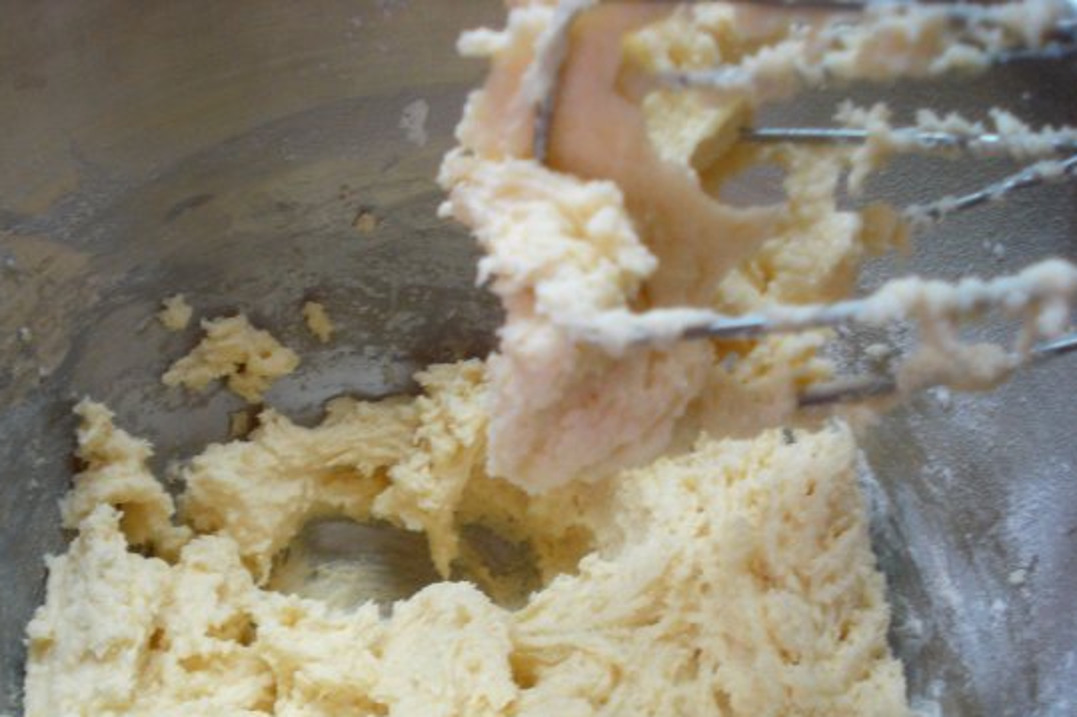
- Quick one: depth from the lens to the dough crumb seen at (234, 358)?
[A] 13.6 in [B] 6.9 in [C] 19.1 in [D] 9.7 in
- A
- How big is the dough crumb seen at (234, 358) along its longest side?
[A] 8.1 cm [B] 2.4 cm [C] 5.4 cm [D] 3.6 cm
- B
